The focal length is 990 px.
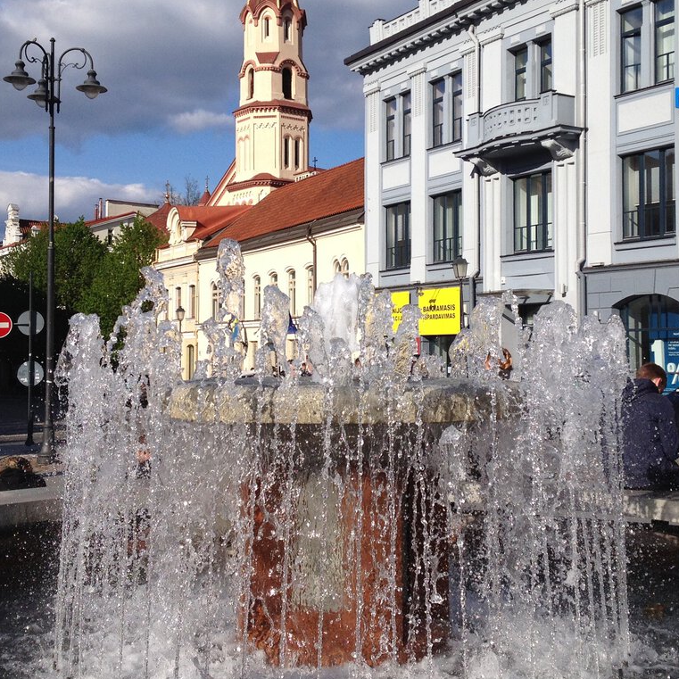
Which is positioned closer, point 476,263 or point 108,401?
point 108,401

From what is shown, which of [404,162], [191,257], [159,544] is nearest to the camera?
[159,544]

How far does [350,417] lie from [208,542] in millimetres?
2859

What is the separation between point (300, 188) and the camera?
5125 cm

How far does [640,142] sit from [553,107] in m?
2.64

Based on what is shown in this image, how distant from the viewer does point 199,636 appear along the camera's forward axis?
246 inches

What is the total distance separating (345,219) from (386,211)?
373cm

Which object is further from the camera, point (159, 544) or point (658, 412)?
point (658, 412)

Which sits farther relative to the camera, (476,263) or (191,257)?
(191,257)

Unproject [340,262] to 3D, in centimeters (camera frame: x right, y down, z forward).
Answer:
(4, -301, 3878)

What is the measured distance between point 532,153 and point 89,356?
20.4 meters

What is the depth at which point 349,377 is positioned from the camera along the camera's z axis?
221 inches

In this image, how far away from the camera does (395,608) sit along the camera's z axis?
5789mm

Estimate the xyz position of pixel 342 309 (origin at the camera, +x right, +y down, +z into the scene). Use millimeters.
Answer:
(35, -386, 12571)

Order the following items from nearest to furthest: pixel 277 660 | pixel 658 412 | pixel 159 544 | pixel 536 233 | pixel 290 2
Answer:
pixel 277 660 < pixel 159 544 < pixel 658 412 < pixel 536 233 < pixel 290 2

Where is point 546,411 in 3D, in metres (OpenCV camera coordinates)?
(1.53, 0.53, 7.30)

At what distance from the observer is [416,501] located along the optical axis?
593 centimetres

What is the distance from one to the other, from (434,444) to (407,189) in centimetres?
2769

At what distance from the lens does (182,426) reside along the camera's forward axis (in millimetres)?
6913

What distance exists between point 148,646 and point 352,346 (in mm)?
6272

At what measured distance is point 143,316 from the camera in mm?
7897

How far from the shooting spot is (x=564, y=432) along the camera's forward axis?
854 centimetres

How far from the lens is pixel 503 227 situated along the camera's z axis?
93.5 ft
